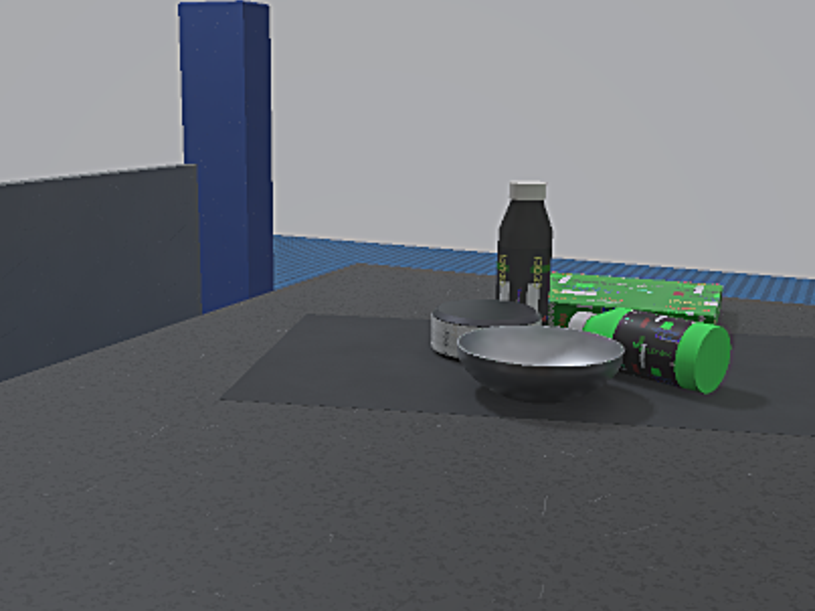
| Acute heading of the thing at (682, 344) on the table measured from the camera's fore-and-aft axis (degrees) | 45 deg |
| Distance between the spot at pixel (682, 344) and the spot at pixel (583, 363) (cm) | 7.0 cm |
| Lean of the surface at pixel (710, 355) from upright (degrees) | 0 deg |
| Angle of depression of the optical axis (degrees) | 12 deg |
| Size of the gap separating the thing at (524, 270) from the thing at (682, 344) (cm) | 6.4 cm |
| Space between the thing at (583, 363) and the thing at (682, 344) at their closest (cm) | 1.1 cm |
